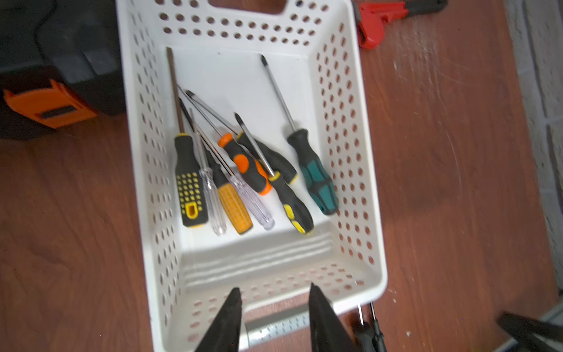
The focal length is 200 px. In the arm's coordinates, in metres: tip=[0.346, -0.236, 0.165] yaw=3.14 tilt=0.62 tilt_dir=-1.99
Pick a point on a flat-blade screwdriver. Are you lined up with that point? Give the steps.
Flat-blade screwdriver: at (317, 179)
Spot straight below the gripper: (240, 236)
Gap right in the image ≈ 0.088 m
Gap up in the image ≈ 0.065 m
Image right, in the arm's axes = (cos(yaw), sin(yaw)) = (cos(3.14), sin(3.14)) = (-1.000, 0.002)
Image up, in the arm's axes = (-sin(yaw), cos(yaw)) = (-0.002, -1.000)
Move = gap right · image right + gap up · image up = 0.088 · (-1.000, 0.002) + 0.065 · (-0.002, -1.000) = (-0.088, -0.065) m
Goal = tip + move = (0.346, -0.236) + (-0.088, -0.065) = (0.258, -0.301) m
Length of the move = √((-0.088)² + (-0.065)²) = 0.109 m
Lined up (within 0.02 m)? 0.109 ≥ 0.02, so no
